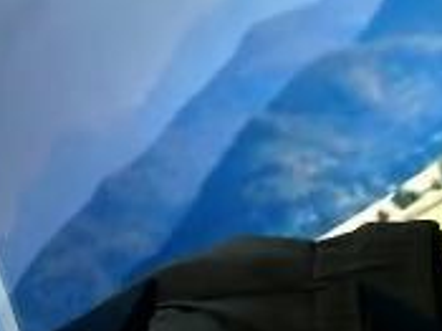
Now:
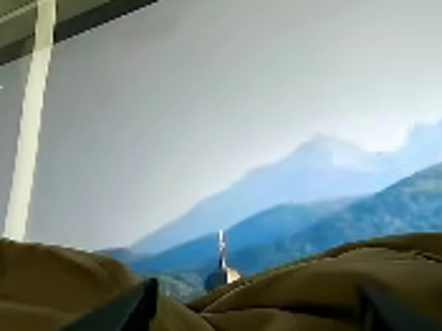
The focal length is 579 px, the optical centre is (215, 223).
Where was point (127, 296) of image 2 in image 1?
on the gripper
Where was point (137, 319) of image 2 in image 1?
on the gripper
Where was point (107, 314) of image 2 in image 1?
on the gripper
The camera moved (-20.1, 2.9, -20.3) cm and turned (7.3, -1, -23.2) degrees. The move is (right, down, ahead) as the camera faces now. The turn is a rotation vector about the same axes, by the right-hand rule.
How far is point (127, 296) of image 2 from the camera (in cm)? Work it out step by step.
In image 1: it moves with the camera, so can't triangulate
Depth by eye ~ 15.9 cm
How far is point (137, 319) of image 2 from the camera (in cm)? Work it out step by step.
In image 1: it moves with the camera, so can't triangulate
Depth by eye ~ 15.1 cm
